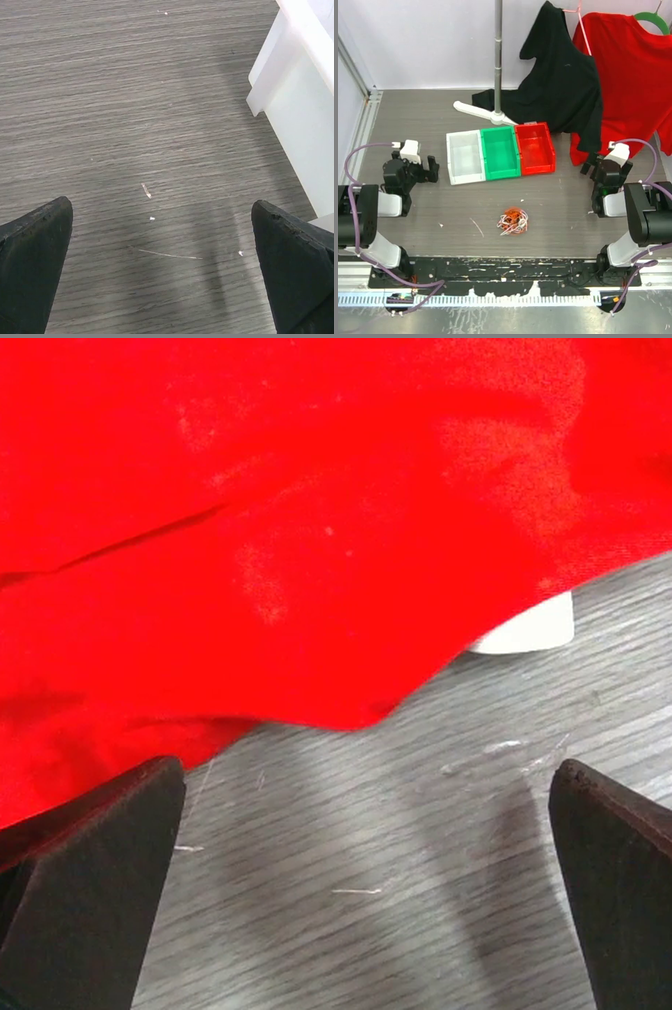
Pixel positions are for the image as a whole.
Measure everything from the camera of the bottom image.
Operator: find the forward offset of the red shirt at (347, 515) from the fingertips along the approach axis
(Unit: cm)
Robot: approx. 7.6 centimetres
